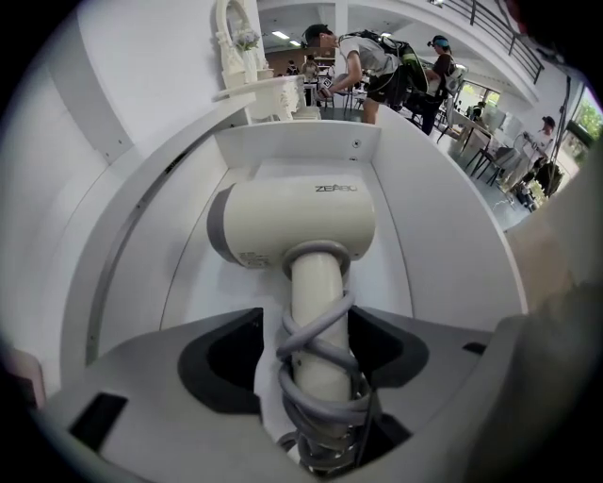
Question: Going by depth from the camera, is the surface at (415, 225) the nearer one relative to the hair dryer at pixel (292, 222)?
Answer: no

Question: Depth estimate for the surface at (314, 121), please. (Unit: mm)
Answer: I'd estimate 184 millimetres.

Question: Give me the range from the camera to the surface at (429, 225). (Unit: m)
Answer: Approximately 0.102 metres.

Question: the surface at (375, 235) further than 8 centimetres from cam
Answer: yes

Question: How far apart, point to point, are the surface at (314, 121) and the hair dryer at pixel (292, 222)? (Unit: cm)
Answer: 20.4 centimetres

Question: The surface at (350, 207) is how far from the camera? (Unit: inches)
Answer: The depth is 3.3 inches.

